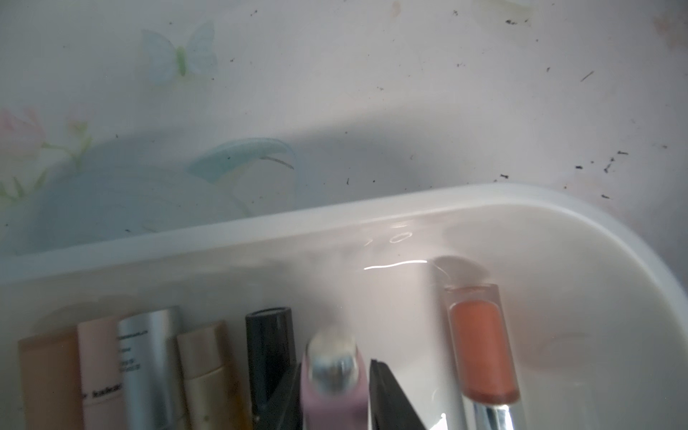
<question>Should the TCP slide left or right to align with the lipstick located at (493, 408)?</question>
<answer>right</answer>
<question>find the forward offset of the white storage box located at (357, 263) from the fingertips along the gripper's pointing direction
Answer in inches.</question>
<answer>1.5 inches</answer>
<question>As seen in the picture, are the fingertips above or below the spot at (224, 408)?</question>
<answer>above</answer>
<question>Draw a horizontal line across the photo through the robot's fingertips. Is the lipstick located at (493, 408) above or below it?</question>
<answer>below</answer>
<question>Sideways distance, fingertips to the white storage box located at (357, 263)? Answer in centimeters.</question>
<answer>1.0 centimeters right</answer>
